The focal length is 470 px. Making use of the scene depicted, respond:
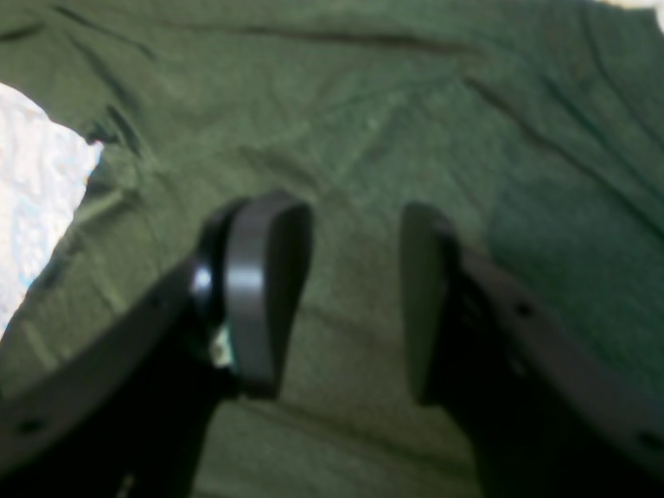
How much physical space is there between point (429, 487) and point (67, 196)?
1.122 ft

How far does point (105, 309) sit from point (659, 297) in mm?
308

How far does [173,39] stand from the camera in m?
0.287

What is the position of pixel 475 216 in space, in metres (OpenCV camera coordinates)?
(0.055, -0.012, 0.182)

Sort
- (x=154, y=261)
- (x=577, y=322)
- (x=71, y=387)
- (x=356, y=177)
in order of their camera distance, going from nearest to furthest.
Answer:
(x=71, y=387) → (x=577, y=322) → (x=356, y=177) → (x=154, y=261)

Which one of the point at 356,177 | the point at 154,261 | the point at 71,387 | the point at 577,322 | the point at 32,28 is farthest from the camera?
the point at 32,28

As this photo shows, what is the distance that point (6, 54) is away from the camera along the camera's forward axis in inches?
16.84

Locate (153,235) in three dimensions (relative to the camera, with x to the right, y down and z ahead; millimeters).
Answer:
(-104, -8, 278)

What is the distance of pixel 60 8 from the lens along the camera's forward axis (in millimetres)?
365

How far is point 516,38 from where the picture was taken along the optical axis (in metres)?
0.169

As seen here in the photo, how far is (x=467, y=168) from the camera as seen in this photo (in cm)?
18.3

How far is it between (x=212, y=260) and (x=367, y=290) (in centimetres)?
13.3

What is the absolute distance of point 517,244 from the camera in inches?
6.81

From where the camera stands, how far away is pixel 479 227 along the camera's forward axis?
0.181 m

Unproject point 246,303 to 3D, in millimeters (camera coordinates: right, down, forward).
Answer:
(-15, 10, 84)

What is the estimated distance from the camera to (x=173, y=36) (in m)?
0.286

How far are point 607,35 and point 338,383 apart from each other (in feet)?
0.566

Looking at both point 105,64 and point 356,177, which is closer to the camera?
point 356,177

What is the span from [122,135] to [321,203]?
0.151 m

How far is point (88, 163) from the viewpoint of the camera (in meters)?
0.340

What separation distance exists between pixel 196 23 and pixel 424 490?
269 millimetres

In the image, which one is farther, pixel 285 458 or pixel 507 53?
pixel 285 458
